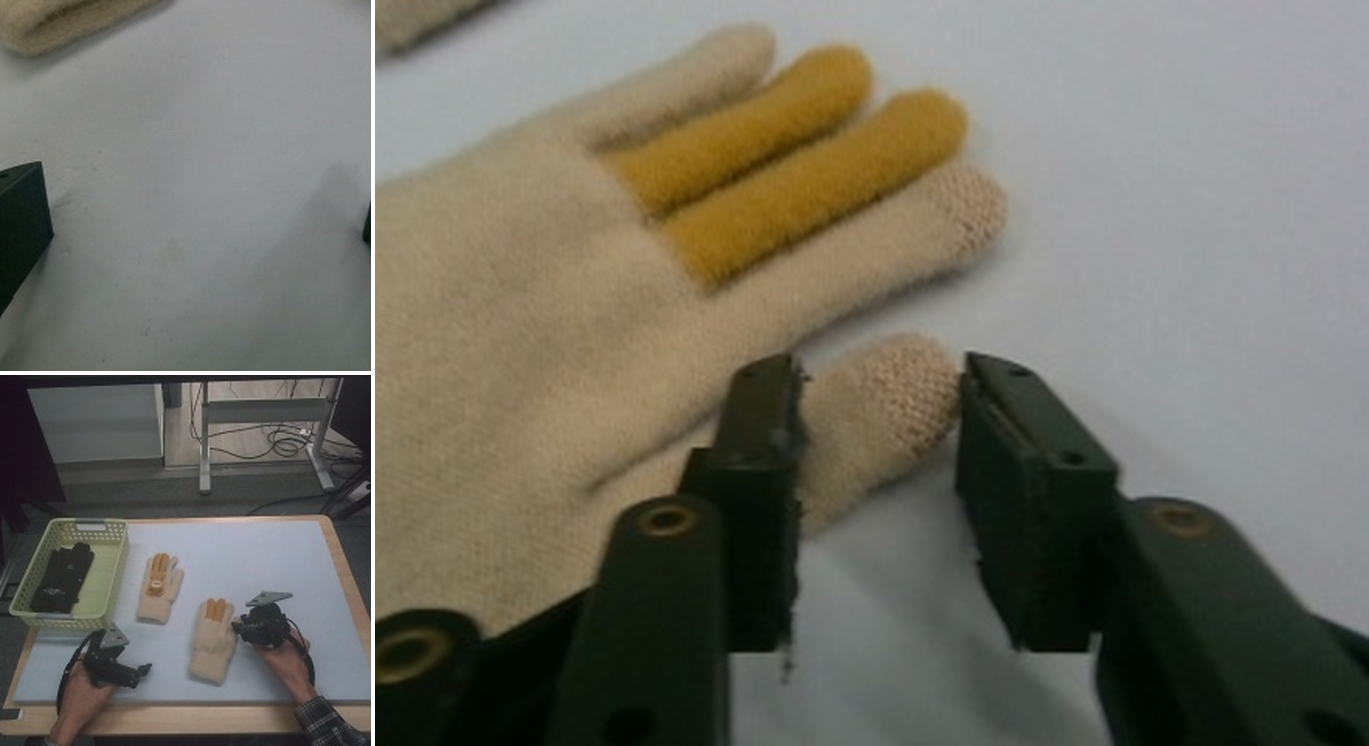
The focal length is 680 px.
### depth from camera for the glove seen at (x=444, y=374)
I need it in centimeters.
11.2

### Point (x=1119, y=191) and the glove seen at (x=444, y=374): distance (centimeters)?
13.7

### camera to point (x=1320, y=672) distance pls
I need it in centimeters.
5.2

